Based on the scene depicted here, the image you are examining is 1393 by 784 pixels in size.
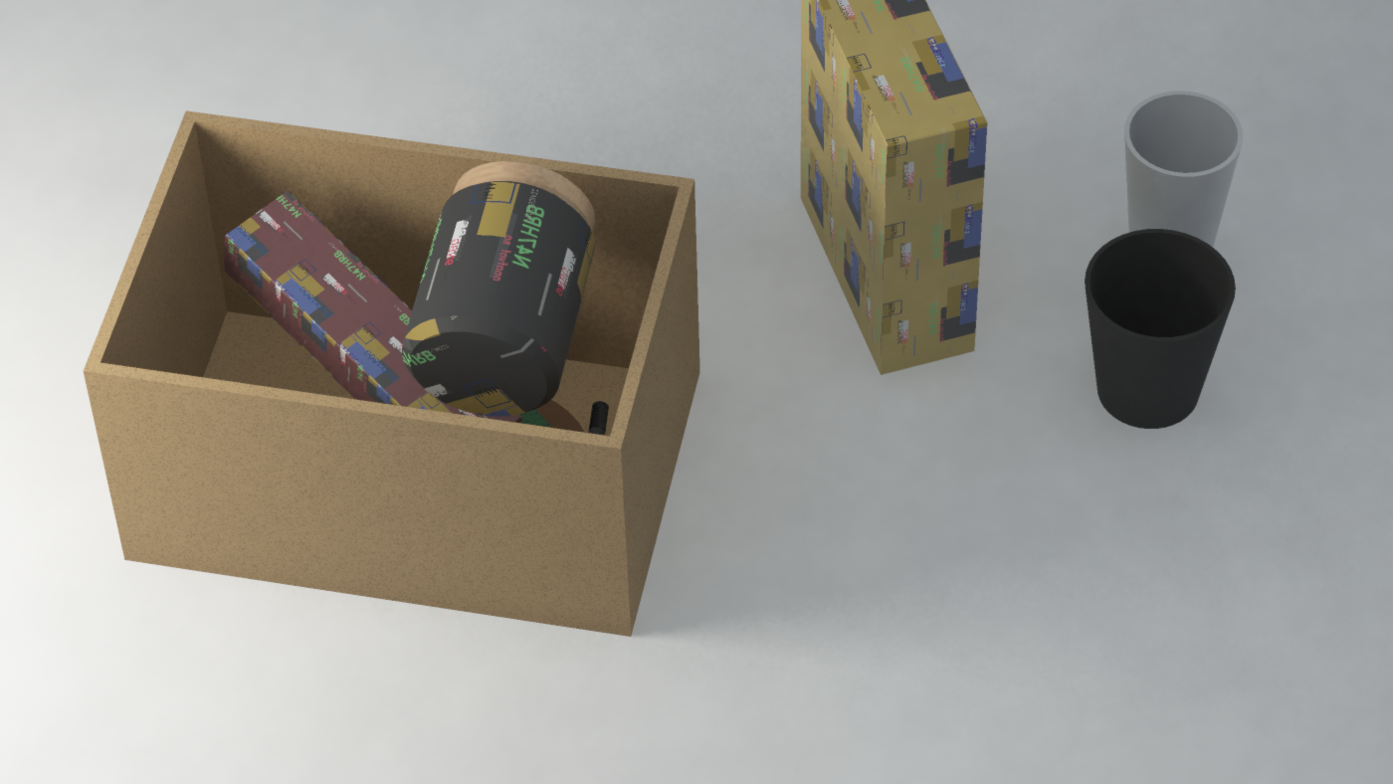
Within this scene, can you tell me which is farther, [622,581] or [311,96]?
[311,96]

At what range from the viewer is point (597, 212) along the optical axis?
2199 millimetres

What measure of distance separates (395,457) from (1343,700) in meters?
0.545

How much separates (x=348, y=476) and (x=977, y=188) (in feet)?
1.303

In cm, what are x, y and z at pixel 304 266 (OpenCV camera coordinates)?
(-22.2, -7.1, 217.5)

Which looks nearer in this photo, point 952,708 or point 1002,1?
point 952,708

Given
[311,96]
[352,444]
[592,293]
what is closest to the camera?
[352,444]

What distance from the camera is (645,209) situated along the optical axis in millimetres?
2189

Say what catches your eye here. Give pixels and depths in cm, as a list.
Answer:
- box (894, 174): 216.4 cm

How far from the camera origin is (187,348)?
226.1 centimetres

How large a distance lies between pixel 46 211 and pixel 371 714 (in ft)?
1.465

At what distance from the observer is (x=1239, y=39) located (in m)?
2.474

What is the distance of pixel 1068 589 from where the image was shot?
2.193 m

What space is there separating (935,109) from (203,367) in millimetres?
476

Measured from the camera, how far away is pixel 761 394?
2.290 metres

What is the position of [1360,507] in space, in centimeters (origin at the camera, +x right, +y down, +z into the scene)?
(38.6, 6.7, 222.7)

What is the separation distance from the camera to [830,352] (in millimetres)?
2310

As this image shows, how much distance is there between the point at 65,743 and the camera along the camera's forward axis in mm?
2138
